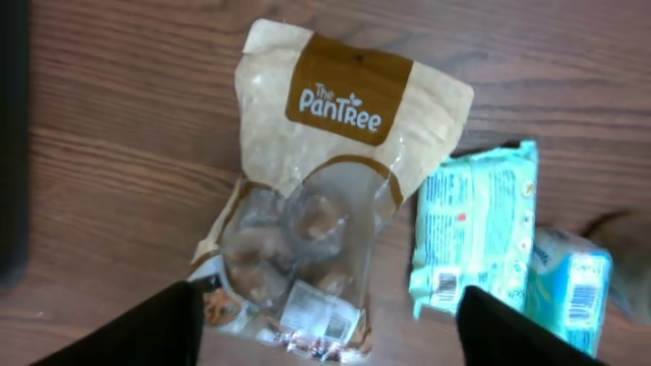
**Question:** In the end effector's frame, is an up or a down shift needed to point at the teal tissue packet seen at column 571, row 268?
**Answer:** down

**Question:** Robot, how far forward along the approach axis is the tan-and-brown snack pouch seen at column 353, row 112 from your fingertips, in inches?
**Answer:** 5.0

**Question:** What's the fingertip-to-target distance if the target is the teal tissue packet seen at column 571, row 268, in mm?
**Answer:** 173

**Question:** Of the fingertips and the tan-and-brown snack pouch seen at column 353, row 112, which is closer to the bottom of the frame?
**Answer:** The fingertips.

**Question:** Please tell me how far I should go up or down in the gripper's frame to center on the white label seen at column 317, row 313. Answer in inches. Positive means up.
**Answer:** -4.1

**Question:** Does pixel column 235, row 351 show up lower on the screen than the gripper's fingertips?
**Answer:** Yes.

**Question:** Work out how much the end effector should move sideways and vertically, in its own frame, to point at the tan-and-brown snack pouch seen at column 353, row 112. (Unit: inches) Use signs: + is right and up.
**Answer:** 0.7, 0.9

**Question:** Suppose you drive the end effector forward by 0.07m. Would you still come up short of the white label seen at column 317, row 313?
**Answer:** Yes.

